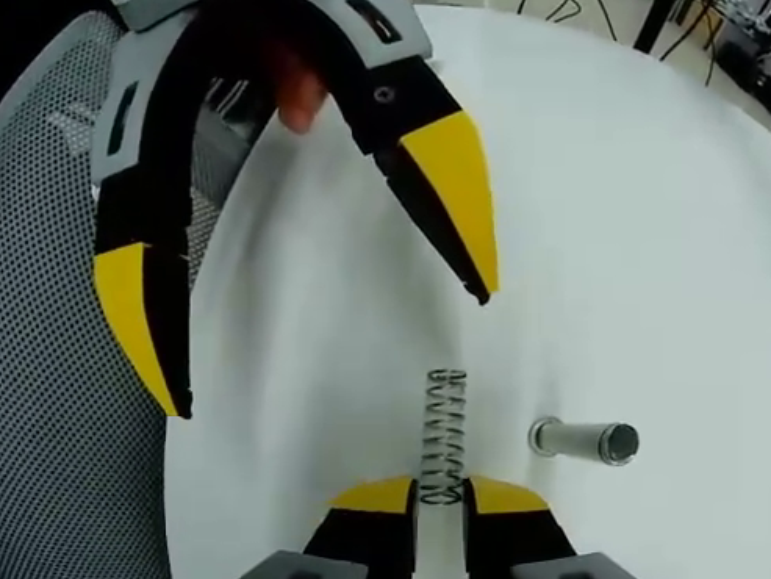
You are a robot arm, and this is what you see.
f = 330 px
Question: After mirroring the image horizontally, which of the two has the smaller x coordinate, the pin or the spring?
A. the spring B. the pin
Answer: B

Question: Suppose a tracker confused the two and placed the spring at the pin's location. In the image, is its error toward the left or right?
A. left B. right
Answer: B

